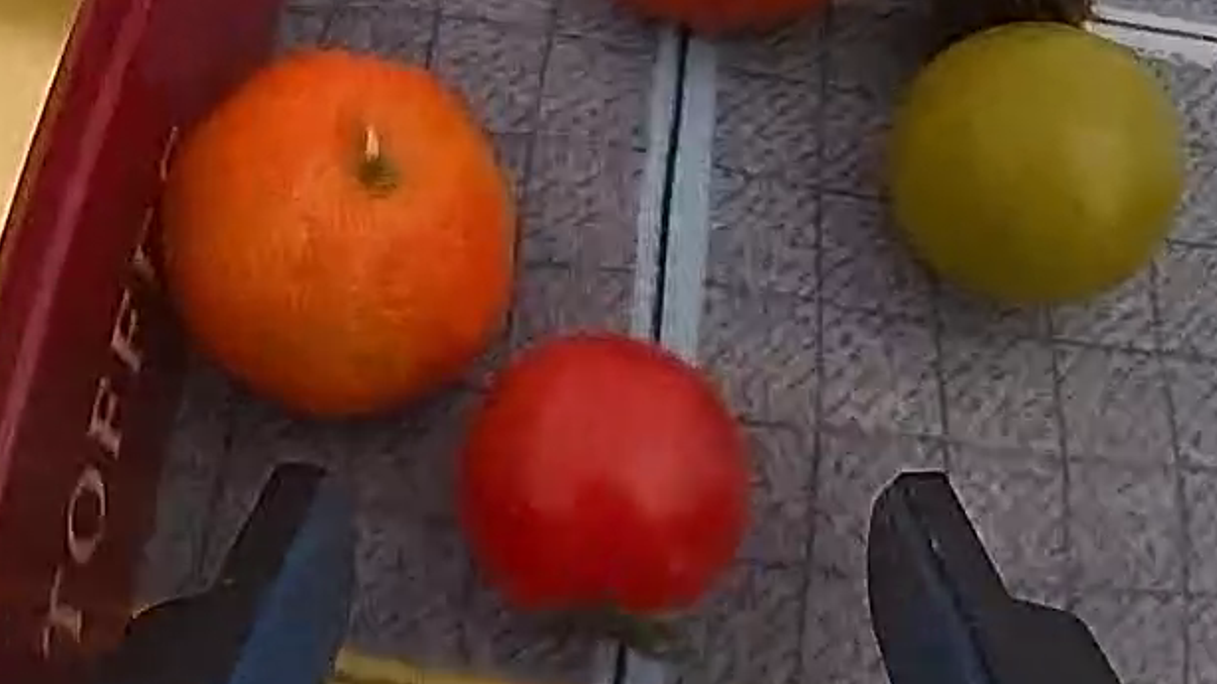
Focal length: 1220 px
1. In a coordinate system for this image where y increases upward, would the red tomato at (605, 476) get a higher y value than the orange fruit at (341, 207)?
No.
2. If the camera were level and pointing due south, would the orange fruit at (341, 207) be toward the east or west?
East.
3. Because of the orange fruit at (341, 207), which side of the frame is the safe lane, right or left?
Right.
